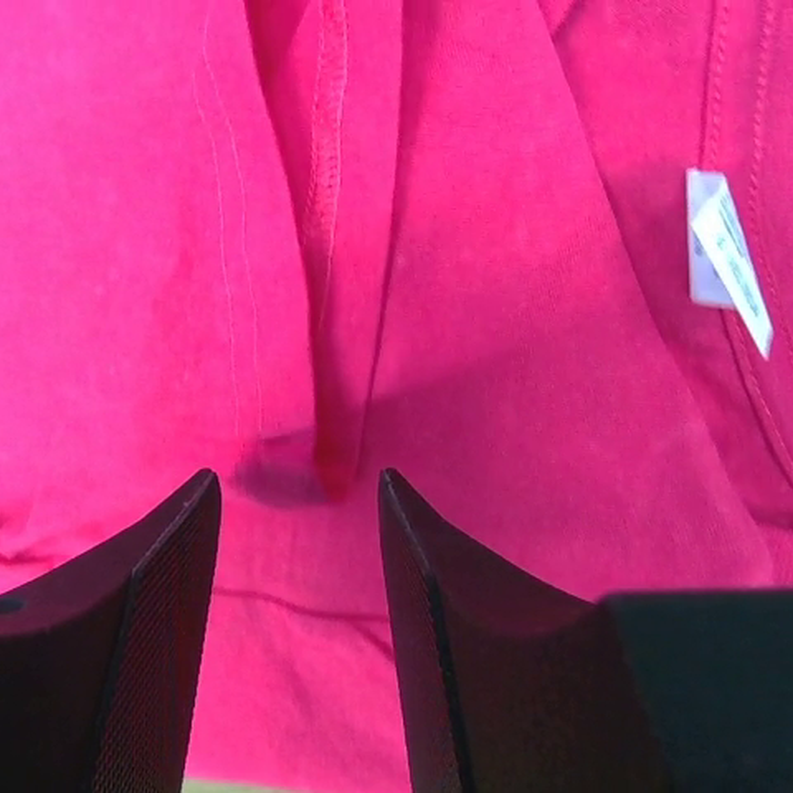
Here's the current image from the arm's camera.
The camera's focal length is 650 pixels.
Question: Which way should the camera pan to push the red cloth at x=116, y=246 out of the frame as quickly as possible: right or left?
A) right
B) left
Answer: A

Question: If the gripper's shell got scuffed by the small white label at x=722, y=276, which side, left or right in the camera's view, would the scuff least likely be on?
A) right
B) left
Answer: B

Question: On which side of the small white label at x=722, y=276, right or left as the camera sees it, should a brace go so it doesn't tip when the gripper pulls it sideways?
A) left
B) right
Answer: A

